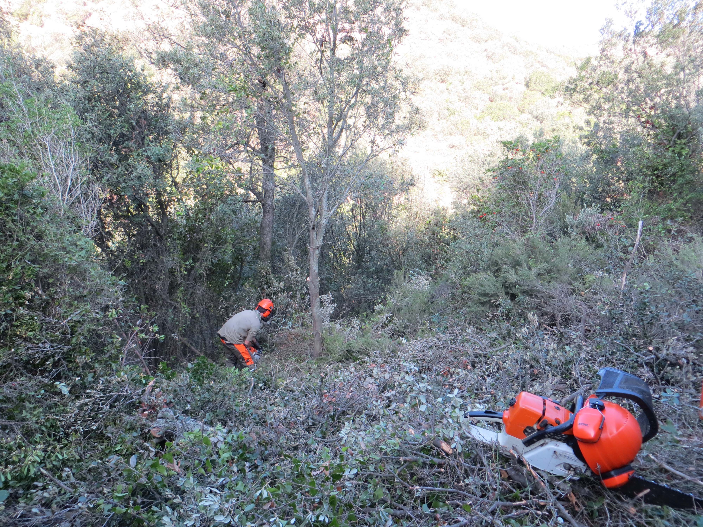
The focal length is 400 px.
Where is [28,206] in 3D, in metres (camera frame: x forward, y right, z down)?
(3.90, -3.18, -0.56)

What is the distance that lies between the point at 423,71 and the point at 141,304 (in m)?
18.7

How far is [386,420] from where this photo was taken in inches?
119

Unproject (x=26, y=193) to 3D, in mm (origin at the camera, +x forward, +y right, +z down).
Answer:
(3953, -3237, -694)

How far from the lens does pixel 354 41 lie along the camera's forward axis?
22.9 ft

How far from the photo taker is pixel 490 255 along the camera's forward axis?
6.86 m

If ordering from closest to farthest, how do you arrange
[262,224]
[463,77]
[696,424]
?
[696,424] → [262,224] → [463,77]

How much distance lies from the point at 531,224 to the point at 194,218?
23.5ft

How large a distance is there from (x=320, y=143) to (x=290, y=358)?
4.23 metres

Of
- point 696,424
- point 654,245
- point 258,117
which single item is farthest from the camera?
point 258,117

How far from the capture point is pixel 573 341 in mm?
4191

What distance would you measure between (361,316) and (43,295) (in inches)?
264

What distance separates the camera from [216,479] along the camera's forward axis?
7.97 feet

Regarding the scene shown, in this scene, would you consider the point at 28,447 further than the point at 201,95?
No

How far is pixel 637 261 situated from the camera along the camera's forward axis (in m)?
5.35

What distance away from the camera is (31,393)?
124 inches

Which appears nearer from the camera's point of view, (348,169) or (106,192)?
(106,192)

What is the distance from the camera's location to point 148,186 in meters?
7.95

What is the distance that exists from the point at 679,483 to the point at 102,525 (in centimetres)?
320

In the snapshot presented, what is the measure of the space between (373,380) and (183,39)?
7788 millimetres

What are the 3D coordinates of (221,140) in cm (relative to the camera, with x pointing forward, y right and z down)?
(714, -233, -222)

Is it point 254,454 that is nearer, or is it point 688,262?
point 254,454

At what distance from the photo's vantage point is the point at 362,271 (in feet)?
36.0
